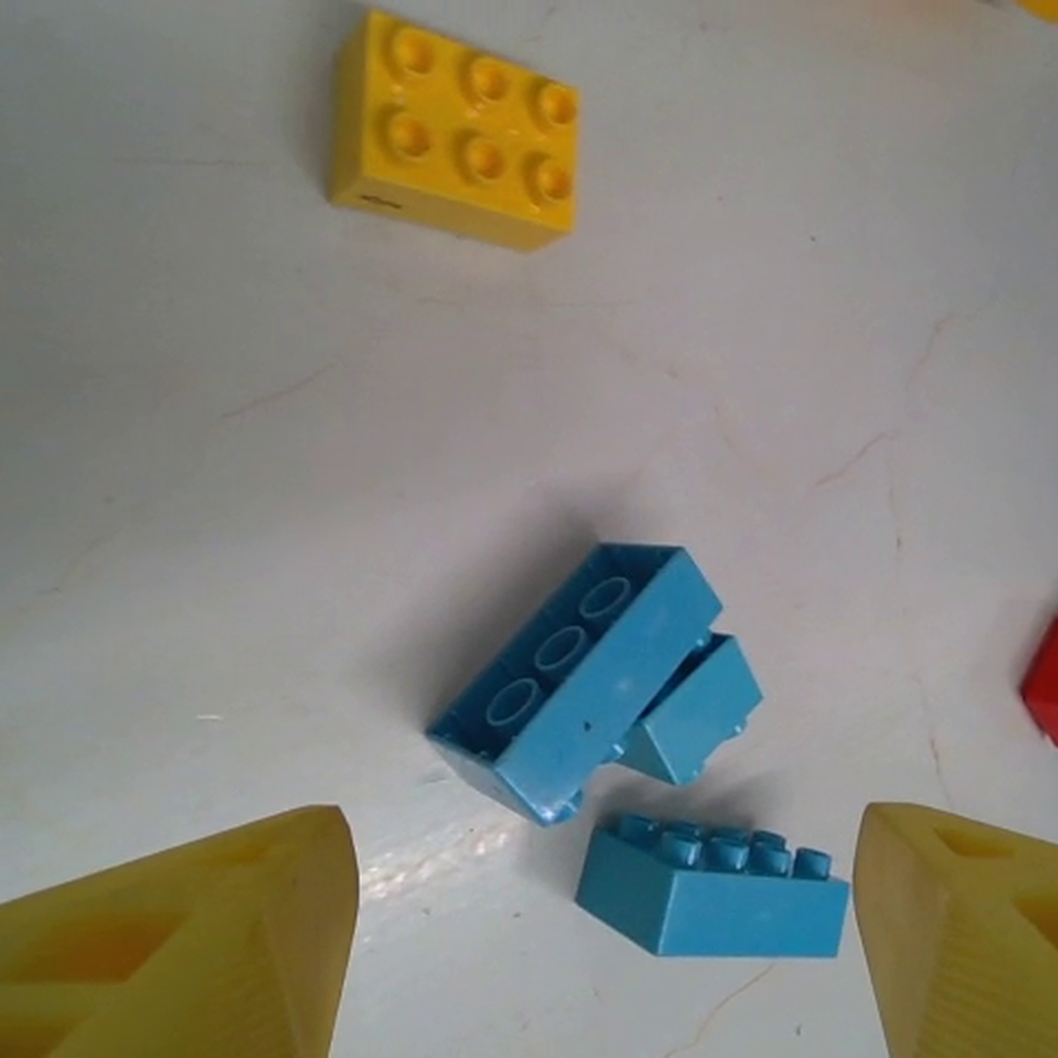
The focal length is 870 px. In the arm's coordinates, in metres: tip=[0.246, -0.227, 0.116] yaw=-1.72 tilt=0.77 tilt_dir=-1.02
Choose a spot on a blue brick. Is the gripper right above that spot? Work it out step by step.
Blue brick: at (552, 706)
Spot straight below the gripper: (308, 710)
Gap right in the image ~ 0.038 m
Gap up in the image ~ 0.002 m
Image right, in the arm's axes = (cos(yaw), sin(yaw)) = (cos(-1.72), sin(-1.72)) = (-0.149, -0.989)
Image up, in the arm's axes = (-sin(yaw), cos(yaw)) = (0.989, -0.149)
Move = gap right * image right + gap up * image up = 0.038 * (-0.149, -0.989) + 0.002 * (0.989, -0.149) = (-0.004, -0.038) m
Target = tip + move = (0.246, -0.227) + (-0.004, -0.038) = (0.242, -0.265) m
Distance to move = sqrt((-0.004)**2 + (-0.038)**2) = 0.038 m
Lined up (within 0.02 m)? 0.038 >= 0.02, so no
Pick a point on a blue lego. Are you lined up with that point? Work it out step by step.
Blue lego: at (679, 887)
Spot straight below the gripper: (308, 710)
Gap right in the image ~ 0.071 m
Gap up in the image ~ -0.043 m
Image right, in the arm's axes = (cos(yaw), sin(yaw)) = (cos(-1.72), sin(-1.72)) = (-0.149, -0.989)
Image up, in the arm's axes = (-sin(yaw), cos(yaw)) = (0.989, -0.149)
Move = gap right * image right + gap up * image up = 0.071 * (-0.149, -0.989) + (-0.043) * (0.989, -0.149) = (-0.053, -0.064) m
Target = tip + move = (0.246, -0.227) + (-0.053, -0.064) = (0.193, -0.291) m
Distance to move = sqrt((-0.053)**2 + (-0.064)**2) = 0.083 m
Lined up (within 0.02 m)? 0.083 >= 0.02, so no
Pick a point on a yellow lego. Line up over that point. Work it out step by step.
Yellow lego: at (459, 142)
Spot straight below the gripper: (308, 710)
Gap right in the image ~ 0.022 m
Gap up in the image ~ 0.114 m
Image right, in the arm's axes = (cos(yaw), sin(yaw)) = (cos(-1.72), sin(-1.72)) = (-0.149, -0.989)
Image up, in the arm's axes = (-sin(yaw), cos(yaw)) = (0.989, -0.149)
Move = gap right * image right + gap up * image up = 0.022 * (-0.149, -0.989) + 0.114 * (0.989, -0.149) = (0.109, -0.039) m
Target = tip + move = (0.246, -0.227) + (0.109, -0.039) = (0.355, -0.266) m
Distance to move = sqrt(0.109**2 + (-0.039)**2) = 0.116 m
Lined up before the move (within 0.02 m)? 0.116 >= 0.02, so no
